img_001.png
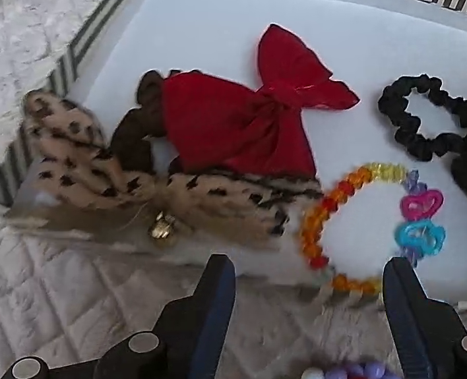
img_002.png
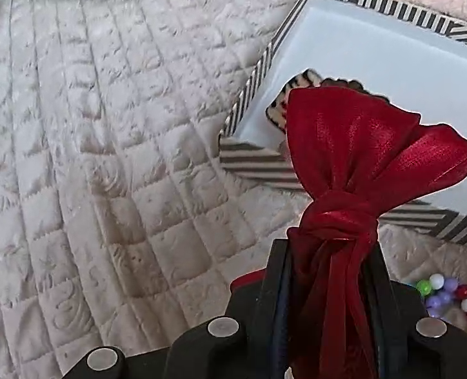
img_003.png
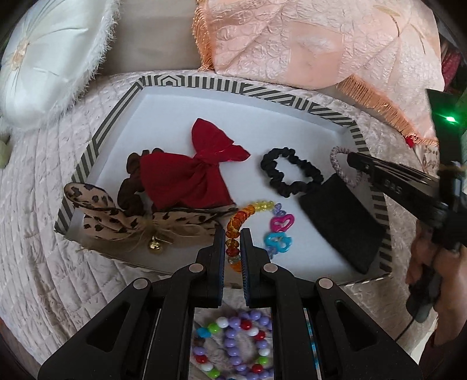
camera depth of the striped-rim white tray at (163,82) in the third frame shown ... 20.8cm
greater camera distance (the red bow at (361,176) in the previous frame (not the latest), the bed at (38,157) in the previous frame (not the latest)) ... the bed
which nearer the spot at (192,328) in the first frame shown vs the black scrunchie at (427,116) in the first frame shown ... the spot at (192,328) in the first frame shown
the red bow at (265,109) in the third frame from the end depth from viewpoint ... 19.6cm
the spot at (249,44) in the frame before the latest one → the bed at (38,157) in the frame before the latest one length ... 20.9cm
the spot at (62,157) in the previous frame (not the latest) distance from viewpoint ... 27.2cm
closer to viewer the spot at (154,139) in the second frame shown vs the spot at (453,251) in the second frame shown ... the spot at (453,251) in the second frame shown
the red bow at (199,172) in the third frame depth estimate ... 15.1cm
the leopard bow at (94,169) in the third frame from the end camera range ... 17.3cm
